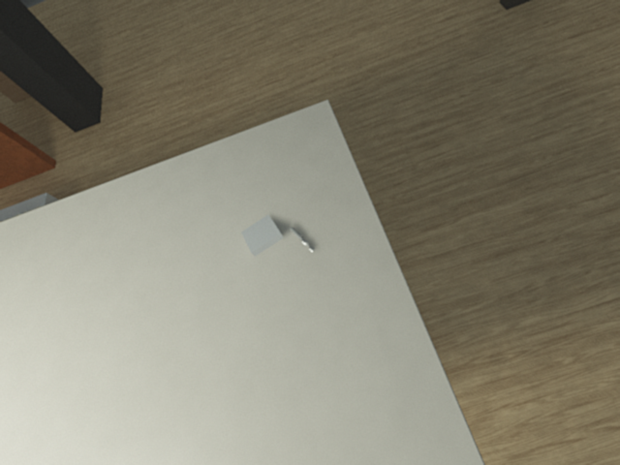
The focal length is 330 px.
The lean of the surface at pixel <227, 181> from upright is 90 deg.
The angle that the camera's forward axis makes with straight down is 29 deg.
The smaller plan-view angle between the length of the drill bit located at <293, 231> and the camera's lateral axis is 49 deg.
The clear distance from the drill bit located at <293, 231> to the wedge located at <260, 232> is 2.0 centimetres.
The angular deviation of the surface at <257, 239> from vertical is 74 deg.
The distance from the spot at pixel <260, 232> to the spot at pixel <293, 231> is 7.3 centimetres.
